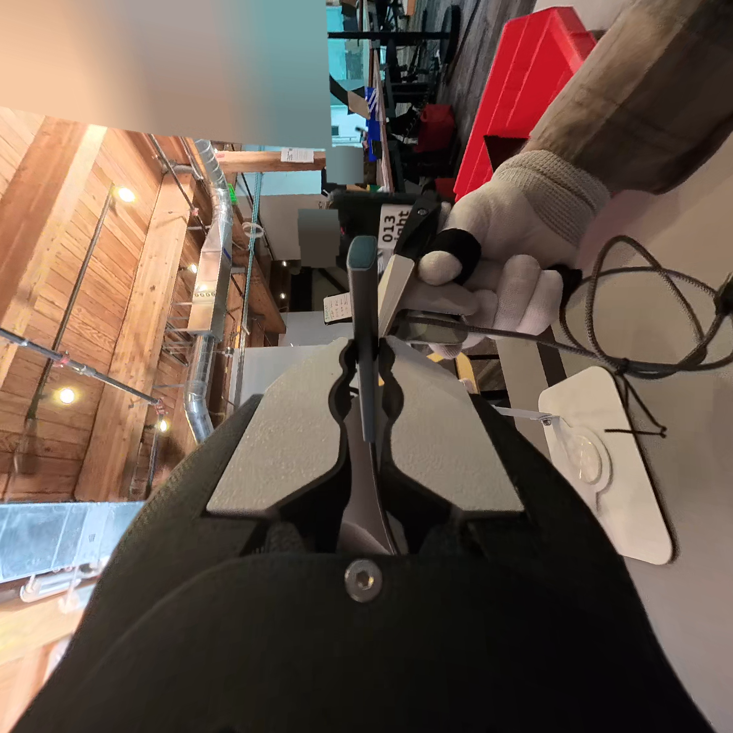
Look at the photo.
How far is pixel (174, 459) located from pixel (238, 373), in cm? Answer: 153.1 cm
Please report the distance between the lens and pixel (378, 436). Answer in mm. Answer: 390 mm
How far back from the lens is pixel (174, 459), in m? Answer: 3.839 m
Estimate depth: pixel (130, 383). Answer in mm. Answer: 2954 mm
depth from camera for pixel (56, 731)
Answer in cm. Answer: 3.7 cm
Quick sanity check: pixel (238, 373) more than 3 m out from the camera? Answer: yes
